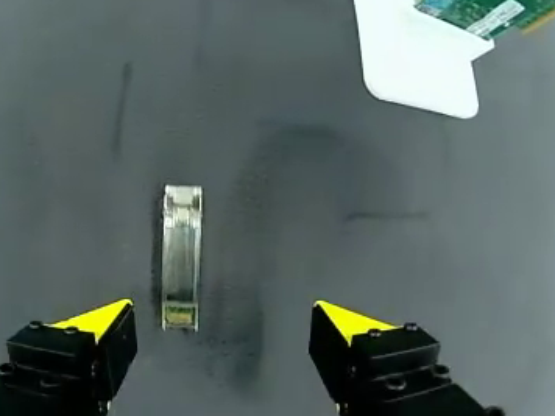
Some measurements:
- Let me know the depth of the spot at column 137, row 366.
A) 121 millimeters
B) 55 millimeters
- A) 121 millimeters
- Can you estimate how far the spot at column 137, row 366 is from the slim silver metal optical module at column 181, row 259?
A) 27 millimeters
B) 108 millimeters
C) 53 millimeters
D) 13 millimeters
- C) 53 millimeters
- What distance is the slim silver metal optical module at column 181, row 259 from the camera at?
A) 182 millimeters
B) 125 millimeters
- B) 125 millimeters
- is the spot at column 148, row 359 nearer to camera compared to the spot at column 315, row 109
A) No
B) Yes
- B) Yes
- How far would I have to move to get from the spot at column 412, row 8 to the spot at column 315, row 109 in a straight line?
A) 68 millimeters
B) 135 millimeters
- A) 68 millimeters
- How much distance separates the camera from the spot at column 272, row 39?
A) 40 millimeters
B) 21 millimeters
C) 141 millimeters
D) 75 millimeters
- C) 141 millimeters
